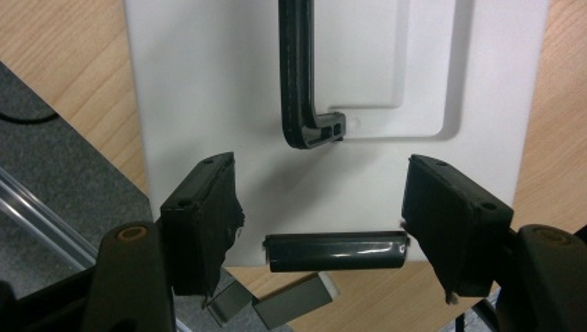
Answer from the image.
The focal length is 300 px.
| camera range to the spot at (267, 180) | 14.5 cm. |
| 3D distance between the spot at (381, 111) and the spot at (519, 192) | 10.7 cm. |
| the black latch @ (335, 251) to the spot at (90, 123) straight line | 14.4 cm. |
